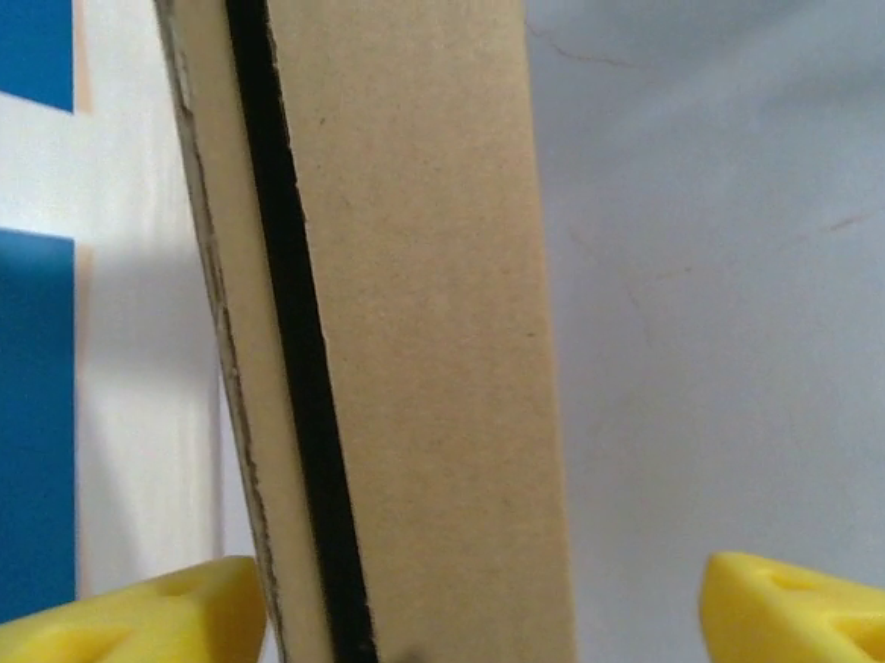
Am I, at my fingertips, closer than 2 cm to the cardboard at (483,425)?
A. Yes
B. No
B. No
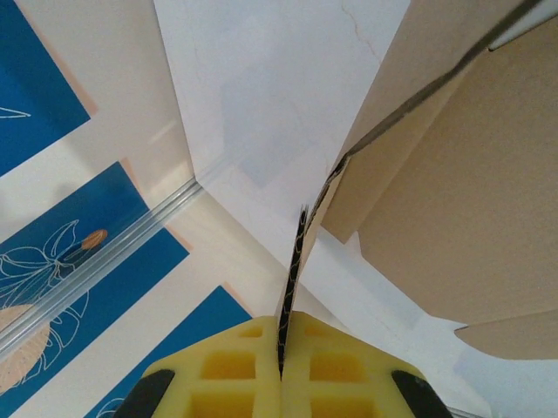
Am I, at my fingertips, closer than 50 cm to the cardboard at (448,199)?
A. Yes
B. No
A. Yes
